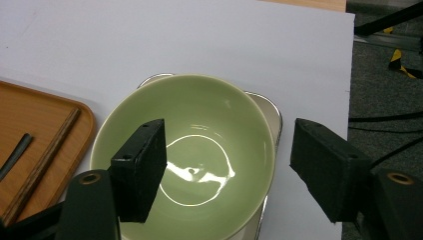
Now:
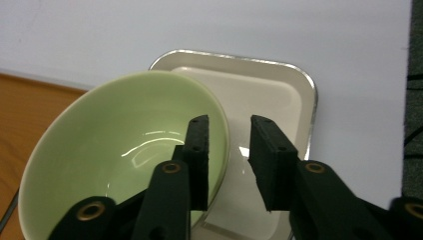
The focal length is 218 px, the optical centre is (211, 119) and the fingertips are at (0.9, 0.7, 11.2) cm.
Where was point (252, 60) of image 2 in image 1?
[231, 86]
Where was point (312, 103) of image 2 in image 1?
[278, 128]
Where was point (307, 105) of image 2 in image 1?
[274, 129]
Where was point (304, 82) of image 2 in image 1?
[272, 110]
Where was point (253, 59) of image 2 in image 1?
[232, 86]
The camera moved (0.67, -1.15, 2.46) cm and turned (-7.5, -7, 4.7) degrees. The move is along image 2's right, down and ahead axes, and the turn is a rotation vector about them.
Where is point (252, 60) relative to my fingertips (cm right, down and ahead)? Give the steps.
In image 1: (231, 86)
Lens distortion: small
Corrected for the turn = (231, 86) rotated by (7.5, 7, -4.7) degrees = (255, 52)
Disparity in y = 52 - 60 = -8 px, too small to triangulate
Depth by eye ≈ 18.4 cm
Right of the camera = (x - centre x) · depth / focal length = (252 - 211) · 18.4 / 218 = 3.5 cm
Down from the camera = (y - centre y) · depth / focal length = (60 - 119) · 18.4 / 218 = -5.0 cm
From the fingertips = (right, down, depth) - fingertips = (3.5, -5.0, 18.4) - (0.9, 0.7, 11.2) = (2.6, -5.7, 7.2) cm
If I closed now, would that point be between the fingertips? no
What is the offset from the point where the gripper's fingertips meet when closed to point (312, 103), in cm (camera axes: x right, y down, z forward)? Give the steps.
In image 1: (278, 128)
Lens distortion: small
Corrected for the turn = (278, 128) rotated by (7.5, 7, -4.7) degrees = (308, 92)
Disparity in y = 92 - 103 = -11 px
Pixels from centre = 92 - 119 = -27 px
Depth = (focal length · move down - pixels from centre · move ahead) / disparity = (218 · (-1.15) - (-27) · 2.46) / (-11) = (-250.7 - (-66.42)) / (-11) = -184.28 / (-11) = 16.8 cm
Right of the camera = (x - centre x) · depth / focal length = (312 - 211) · 16.8 / 218 = 7.8 cm
Down from the camera = (y - centre y) · depth / focal length = (103 - 119) · 16.8 / 218 = -1.2 cm
From the fingertips = (right, down, depth) - fingertips = (7.8, -1.2, 16.8) - (0.9, 0.7, 11.2) = (6.9, -1.9, 5.6) cm
If I closed now, would that point be between the fingertips? no
